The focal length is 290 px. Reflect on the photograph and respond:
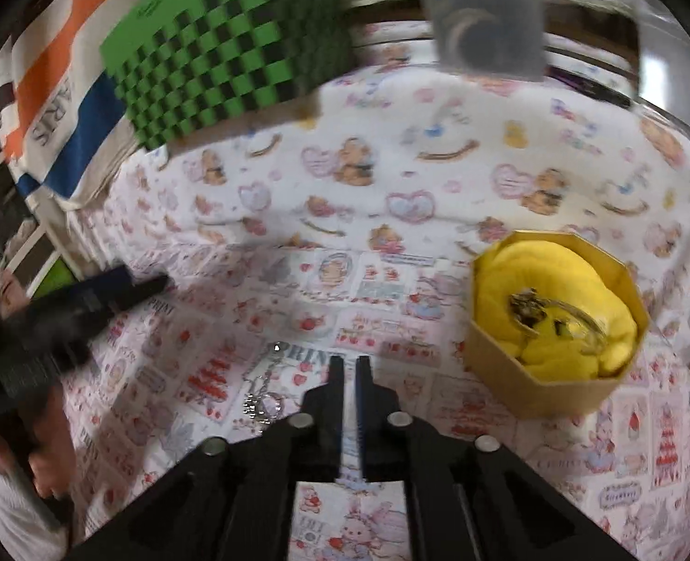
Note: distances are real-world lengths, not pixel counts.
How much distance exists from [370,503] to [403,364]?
8.5cm

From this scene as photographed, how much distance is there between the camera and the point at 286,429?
0.239ft

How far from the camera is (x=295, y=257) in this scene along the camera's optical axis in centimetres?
25.6

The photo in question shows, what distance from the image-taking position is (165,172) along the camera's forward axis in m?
0.24

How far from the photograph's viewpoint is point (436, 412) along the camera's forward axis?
139 mm

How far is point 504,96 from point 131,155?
1.237 ft

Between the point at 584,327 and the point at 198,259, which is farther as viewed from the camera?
the point at 198,259

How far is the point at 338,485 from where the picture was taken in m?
0.12

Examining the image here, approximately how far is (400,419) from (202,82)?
21.6 centimetres

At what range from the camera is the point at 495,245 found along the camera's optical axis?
6.52 inches

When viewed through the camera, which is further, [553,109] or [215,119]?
[215,119]

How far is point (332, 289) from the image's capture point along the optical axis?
221 millimetres

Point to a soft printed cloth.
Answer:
(397, 173)

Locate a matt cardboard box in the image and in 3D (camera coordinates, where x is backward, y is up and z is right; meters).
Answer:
[504,372], at (-0.120, -0.045, 0.079)

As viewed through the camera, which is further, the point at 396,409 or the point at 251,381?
the point at 251,381

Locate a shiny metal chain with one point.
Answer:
(263, 386)

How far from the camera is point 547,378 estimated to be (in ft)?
0.34

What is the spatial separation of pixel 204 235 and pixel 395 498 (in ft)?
1.06

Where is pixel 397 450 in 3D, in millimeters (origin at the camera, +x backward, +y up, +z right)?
(-69, -48, 15)

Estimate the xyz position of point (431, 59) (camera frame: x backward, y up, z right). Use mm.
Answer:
(-183, 193, 73)
